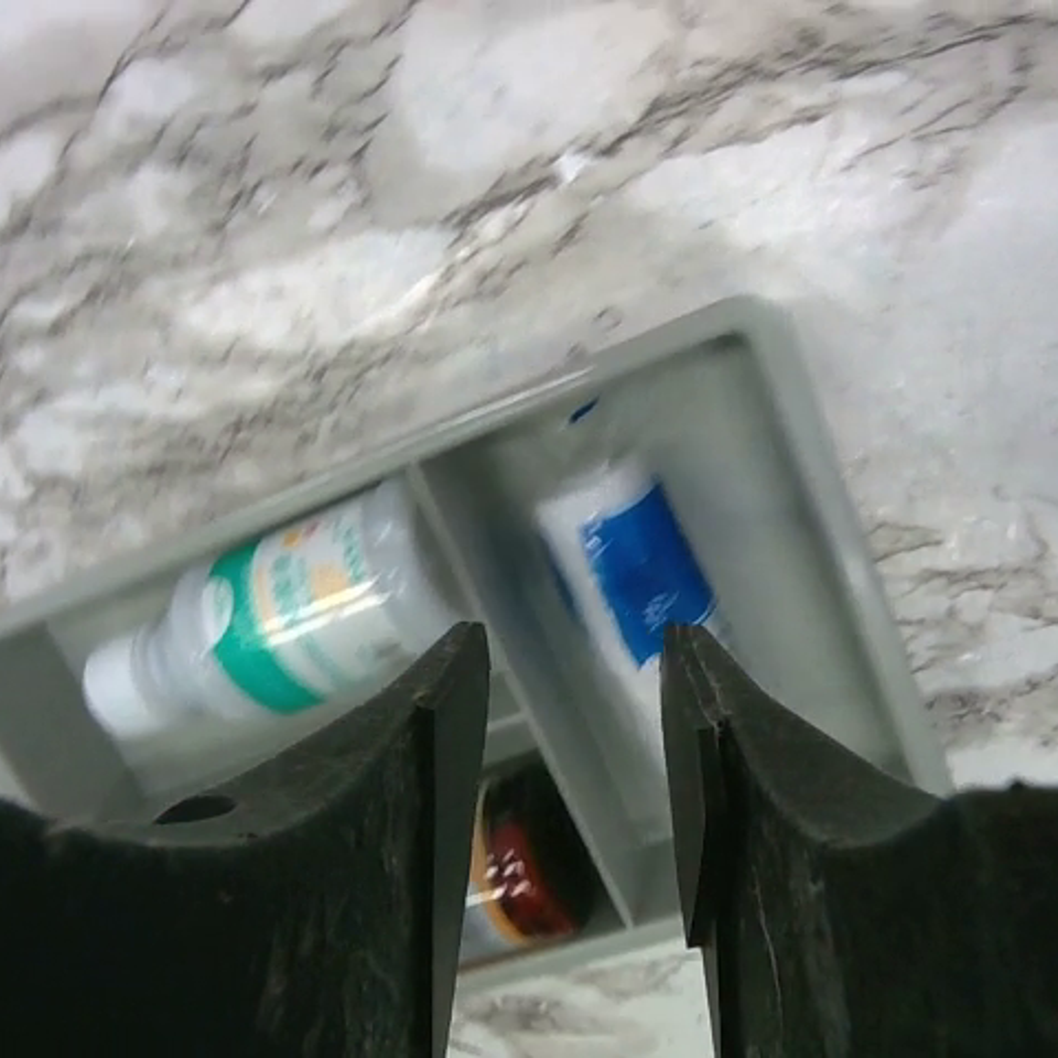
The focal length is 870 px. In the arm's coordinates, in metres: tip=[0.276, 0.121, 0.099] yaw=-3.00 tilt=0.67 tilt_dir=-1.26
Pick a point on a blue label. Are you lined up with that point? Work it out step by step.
Blue label: at (646, 574)
Going straight down, the gripper lands at: (610, 563)
Error right in the picture: about 0.009 m
Error up in the picture: about -0.002 m
Picture right, in the arm's axes = (cos(yaw), sin(yaw)) = (cos(-3.00), sin(-3.00)) = (-0.990, -0.141)
Picture up, in the arm's axes = (-sin(yaw), cos(yaw)) = (0.141, -0.990)
Move = error right * picture right + error up * picture up = 0.009 * (-0.990, -0.141) + (-0.002) * (0.141, -0.990) = (-0.009, 0.001) m
Target = tip + move = (0.276, 0.121) + (-0.009, 0.001) = (0.267, 0.122) m
Distance to move = sqrt((-0.009)^2 + 0.001^2) = 0.009 m
Lined up (within 0.02 m)? 0.009 < 0.02, so yes
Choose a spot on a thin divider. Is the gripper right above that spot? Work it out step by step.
Thin divider: at (578, 765)
Going straight down, the gripper lands at: (610, 563)
Error right in the picture: about -0.010 m
Error up in the picture: about -0.058 m
Picture right, in the arm's axes = (cos(yaw), sin(yaw)) = (cos(-3.00), sin(-3.00)) = (-0.990, -0.141)
Picture up, in the arm's axes = (-sin(yaw), cos(yaw)) = (0.141, -0.990)
Move = error right * picture right + error up * picture up = -0.010 * (-0.990, -0.141) + (-0.058) * (0.141, -0.990) = (0.002, 0.059) m
Target = tip + move = (0.276, 0.121) + (0.002, 0.059) = (0.278, 0.180) m
Distance to move = sqrt(0.002^2 + 0.059^2) = 0.059 m
Lined up (within 0.02 m)? 0.059 >= 0.02, so no
